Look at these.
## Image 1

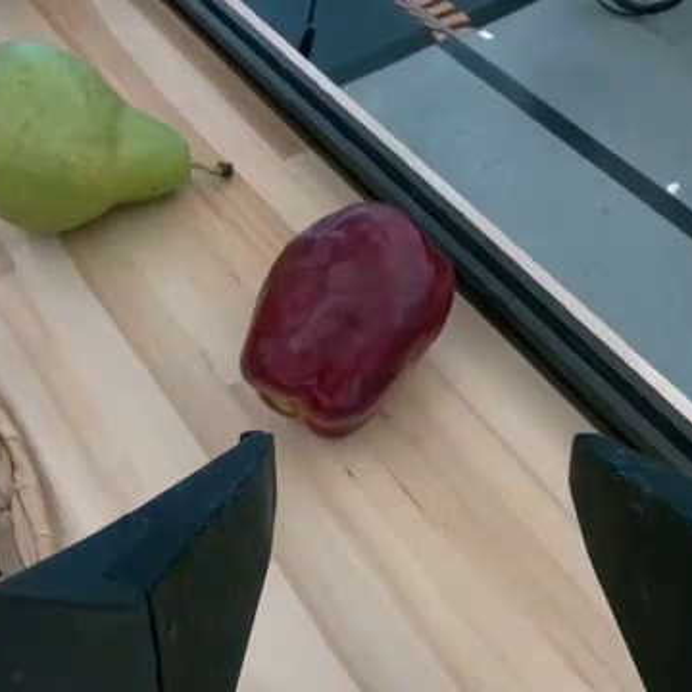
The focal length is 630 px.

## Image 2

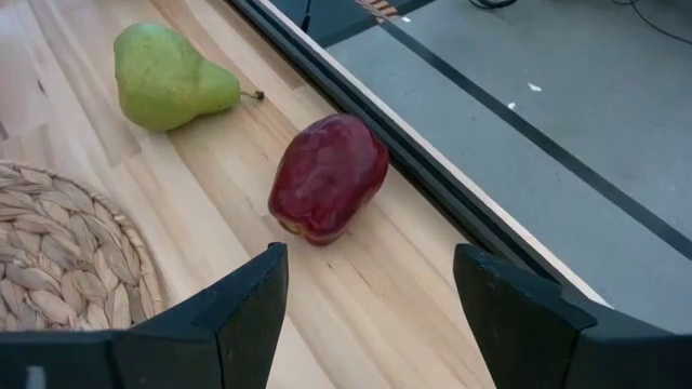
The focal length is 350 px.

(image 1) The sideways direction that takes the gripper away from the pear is right.
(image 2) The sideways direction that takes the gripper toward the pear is left.
